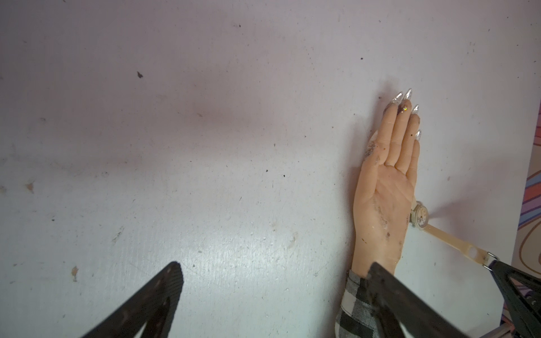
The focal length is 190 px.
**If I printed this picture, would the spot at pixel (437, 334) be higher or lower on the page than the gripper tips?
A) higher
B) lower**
B

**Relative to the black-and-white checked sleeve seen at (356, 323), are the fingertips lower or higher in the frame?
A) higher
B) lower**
A

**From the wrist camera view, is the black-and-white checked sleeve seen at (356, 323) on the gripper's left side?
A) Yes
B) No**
B

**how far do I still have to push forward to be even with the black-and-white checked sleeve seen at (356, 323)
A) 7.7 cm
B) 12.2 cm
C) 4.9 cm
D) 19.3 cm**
C

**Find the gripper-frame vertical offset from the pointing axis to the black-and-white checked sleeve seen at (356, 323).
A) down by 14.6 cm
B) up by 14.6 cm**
A

